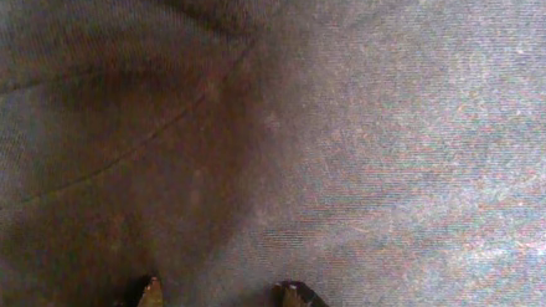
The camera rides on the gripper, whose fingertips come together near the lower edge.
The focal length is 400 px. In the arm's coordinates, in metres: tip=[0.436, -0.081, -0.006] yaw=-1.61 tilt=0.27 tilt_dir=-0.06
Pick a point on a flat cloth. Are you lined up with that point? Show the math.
Flat cloth: at (348, 118)
Where the gripper would land: (220, 297)
Offset right in the picture ≈ 0.027 m
Offset up in the picture ≈ 0.043 m
Picture right, in the arm's axes = (cos(yaw), sin(yaw)) = (cos(-1.61), sin(-1.61)) = (-0.039, -0.999)
Picture up, in the arm's axes = (-sin(yaw), cos(yaw)) = (0.999, -0.039)
Move = offset right × picture right + offset up × picture up = 0.027 × (-0.039, -0.999) + 0.043 × (0.999, -0.039) = (0.042, -0.029) m
Goal = tip + move = (0.436, -0.081) + (0.042, -0.029) = (0.478, -0.110) m
Distance to move = √(0.042² + (-0.029)²) = 0.051 m
Lined up (within 0.02 m)? 0.051 ≥ 0.02, so no
